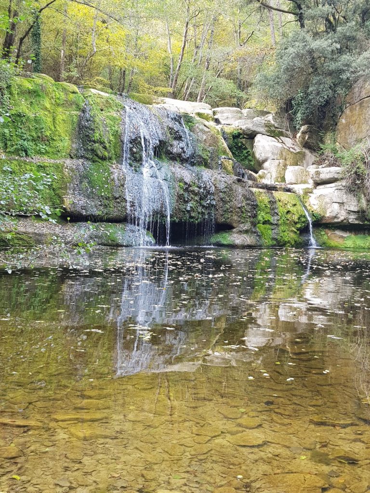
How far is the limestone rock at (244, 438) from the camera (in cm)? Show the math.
Edge pixels: (227, 439), (265, 439)
True size ≈ 21.7 cm
Apparent size = 265 - 227 = 38 px
Focal length ≈ 390 px
Depth = focal length × true size / apparent size = 390 × 21.7 / 38 = 222.7 cm
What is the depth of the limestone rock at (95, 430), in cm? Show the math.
Edge pixels: (68, 431), (114, 432)
True size ≈ 26.1 cm
Apparent size = √((114 - 68)² + (432 - 431)²) = 46 px
Depth = focal length × true size / apparent size = 390 × 26.1 / 46 = 221.3 cm
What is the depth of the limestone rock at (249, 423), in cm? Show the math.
Edge pixels: (236, 420), (262, 424)
True size ≈ 15.7 cm
Apparent size = √((262 - 236)² + (424 - 420)²) = 26 px
Depth = focal length × true size / apparent size = 390 × 15.7 / 26 = 235.5 cm
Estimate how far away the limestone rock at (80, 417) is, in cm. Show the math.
Edge pixels: (51, 417), (108, 417)
True size ≈ 34.1 cm
Apparent size = 108 - 51 = 57 px
Depth = focal length × true size / apparent size = 390 × 34.1 / 57 = 233.3 cm
